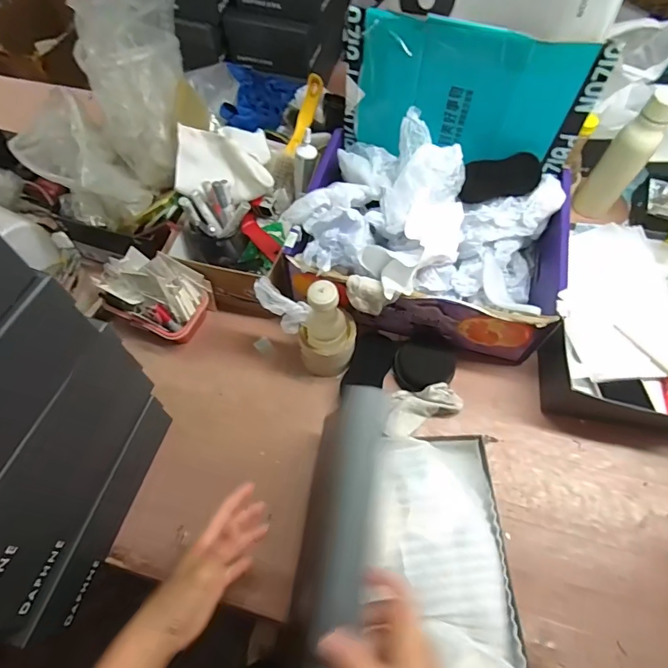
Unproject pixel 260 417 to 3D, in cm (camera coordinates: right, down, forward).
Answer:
(-11.3, 12.9, 68.0)

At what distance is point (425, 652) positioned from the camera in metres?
0.358

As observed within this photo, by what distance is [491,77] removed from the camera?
62.4cm

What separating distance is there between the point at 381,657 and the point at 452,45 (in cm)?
71.4

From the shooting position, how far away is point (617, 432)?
672 millimetres

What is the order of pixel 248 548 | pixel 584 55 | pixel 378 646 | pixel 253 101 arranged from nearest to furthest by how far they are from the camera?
pixel 378 646, pixel 248 548, pixel 584 55, pixel 253 101

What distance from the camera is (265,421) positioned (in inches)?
26.62

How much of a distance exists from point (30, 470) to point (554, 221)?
2.489 ft

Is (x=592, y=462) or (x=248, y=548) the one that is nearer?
(x=248, y=548)

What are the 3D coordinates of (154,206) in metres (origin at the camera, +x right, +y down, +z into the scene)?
(-0.314, -0.223, 0.768)

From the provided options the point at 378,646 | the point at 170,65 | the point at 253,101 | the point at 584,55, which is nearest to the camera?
the point at 378,646

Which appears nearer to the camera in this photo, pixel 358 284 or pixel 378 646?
pixel 378 646

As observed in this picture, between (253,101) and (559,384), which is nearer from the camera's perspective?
(559,384)

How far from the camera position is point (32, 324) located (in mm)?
347

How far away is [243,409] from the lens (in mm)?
689

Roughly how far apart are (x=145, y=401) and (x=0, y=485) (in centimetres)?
23.1

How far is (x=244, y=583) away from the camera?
57.3 cm

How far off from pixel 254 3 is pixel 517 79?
1.863 ft

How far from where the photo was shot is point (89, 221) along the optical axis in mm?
700

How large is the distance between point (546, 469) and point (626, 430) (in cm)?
14.4

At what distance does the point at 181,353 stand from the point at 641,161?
0.842m

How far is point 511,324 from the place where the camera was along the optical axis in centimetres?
63.7

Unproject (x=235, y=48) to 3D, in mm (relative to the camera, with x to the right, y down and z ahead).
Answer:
(-212, -609, 939)
